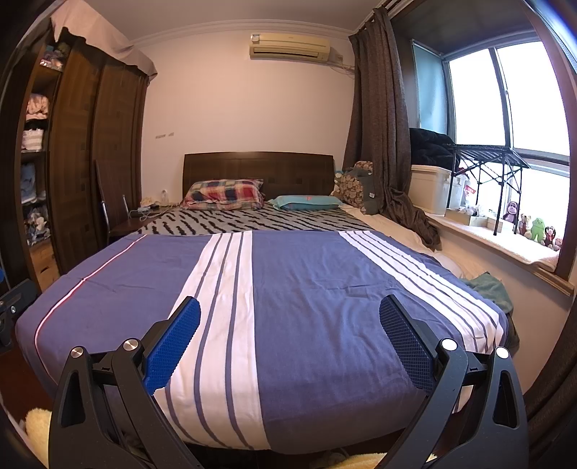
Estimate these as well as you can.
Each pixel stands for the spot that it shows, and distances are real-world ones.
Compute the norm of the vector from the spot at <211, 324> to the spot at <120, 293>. 31.9 centimeters.
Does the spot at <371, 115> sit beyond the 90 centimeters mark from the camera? Yep.
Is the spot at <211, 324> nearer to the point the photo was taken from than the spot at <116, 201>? Yep.
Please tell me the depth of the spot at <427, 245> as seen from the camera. 112.5 centimeters.
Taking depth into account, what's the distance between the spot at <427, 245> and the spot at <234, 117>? 200.9 centimeters.
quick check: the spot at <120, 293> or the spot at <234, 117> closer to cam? The spot at <120, 293>.
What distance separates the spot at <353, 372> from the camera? 31.8 centimeters.
